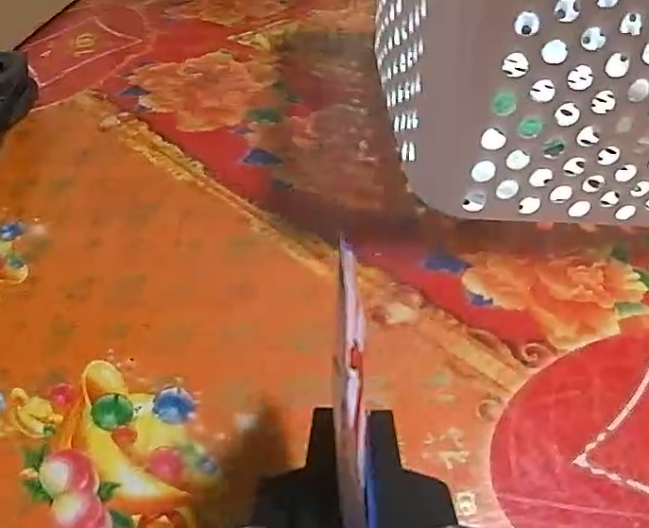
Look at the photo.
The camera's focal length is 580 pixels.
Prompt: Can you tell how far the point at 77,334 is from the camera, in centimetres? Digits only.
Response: 18.9

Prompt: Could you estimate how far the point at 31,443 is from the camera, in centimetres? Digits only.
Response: 15.8

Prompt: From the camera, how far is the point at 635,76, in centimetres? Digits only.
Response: 16.9

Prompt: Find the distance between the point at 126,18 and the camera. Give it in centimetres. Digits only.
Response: 39.5

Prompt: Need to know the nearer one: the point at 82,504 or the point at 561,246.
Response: point at 82,504

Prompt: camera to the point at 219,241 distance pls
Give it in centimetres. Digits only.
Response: 22.7

